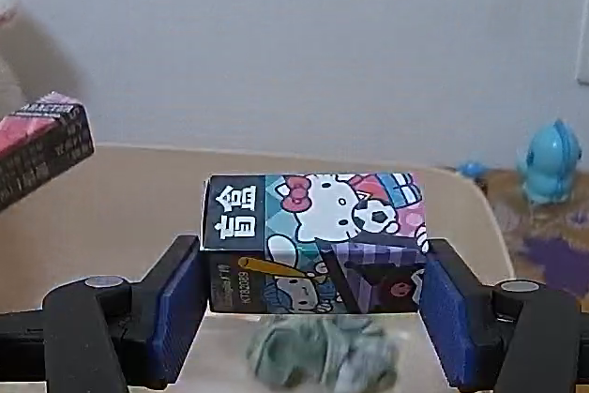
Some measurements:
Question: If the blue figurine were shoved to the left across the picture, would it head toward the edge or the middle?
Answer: the middle

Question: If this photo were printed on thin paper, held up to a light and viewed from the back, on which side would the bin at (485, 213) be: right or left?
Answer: left

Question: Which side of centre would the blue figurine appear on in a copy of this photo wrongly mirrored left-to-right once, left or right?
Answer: left

